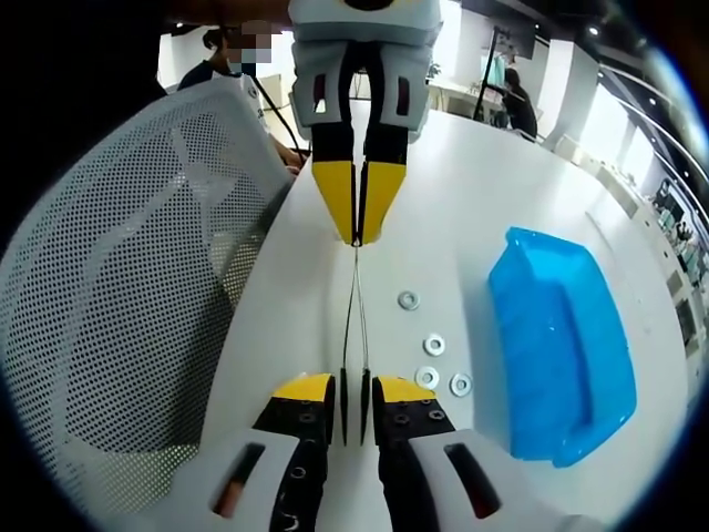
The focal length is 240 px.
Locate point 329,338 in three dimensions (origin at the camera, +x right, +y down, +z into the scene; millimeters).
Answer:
(-18, 44, 146)

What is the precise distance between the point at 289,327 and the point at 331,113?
13.2 centimetres

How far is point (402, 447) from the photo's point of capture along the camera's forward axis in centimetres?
5.3

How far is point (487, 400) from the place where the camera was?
12.0cm

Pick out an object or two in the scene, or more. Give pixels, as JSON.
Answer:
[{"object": "white mesh chair", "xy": [134, 278]}, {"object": "blue container", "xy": [559, 345]}]

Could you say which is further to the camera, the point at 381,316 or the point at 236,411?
the point at 381,316

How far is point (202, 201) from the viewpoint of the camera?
163 millimetres

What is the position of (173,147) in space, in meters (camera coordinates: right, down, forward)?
(-0.153, -0.102, 0.129)

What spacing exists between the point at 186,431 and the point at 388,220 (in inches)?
10.17

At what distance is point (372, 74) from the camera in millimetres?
97

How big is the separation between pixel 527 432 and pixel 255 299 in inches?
8.15

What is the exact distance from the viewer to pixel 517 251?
5.37 inches

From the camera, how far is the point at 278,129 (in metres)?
2.402

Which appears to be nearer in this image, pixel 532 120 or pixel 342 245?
pixel 342 245

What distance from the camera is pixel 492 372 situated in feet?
0.434

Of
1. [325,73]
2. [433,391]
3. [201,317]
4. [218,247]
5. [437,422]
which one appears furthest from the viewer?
[218,247]

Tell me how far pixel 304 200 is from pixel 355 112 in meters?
0.410

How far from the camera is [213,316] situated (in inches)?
6.58
